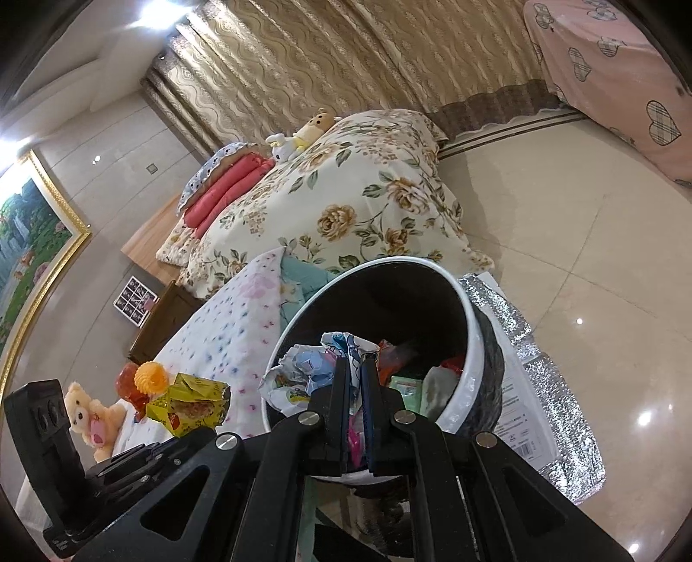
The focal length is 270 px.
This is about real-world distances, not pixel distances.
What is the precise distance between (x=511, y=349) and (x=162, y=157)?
2.637 meters

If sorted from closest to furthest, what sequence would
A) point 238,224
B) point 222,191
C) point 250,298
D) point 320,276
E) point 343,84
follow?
point 250,298, point 320,276, point 238,224, point 222,191, point 343,84

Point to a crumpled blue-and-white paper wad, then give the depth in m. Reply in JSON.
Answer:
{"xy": [311, 367], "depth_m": 0.131}

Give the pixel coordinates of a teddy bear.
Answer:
(92, 415)

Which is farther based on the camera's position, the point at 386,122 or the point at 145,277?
the point at 145,277

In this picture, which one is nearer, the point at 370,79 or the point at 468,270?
the point at 468,270

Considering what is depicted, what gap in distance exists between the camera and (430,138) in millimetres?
1164

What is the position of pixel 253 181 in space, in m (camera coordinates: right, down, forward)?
(-0.519, -0.610, 1.247)

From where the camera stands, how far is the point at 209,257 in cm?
121.0

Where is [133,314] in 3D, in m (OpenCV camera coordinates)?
(-1.349, 0.106, 1.236)

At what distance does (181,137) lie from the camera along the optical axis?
1.773m

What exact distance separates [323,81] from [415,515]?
2.020m

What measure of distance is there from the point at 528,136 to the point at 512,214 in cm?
77.3

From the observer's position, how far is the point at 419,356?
30.9 centimetres

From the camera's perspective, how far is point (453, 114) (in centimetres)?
136.5

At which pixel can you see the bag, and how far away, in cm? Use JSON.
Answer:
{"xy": [190, 404], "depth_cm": 14.6}

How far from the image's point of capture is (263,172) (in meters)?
1.279

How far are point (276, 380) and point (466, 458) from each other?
0.352 ft

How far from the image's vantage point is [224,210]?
123.8cm

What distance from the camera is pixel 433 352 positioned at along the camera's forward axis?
301 millimetres
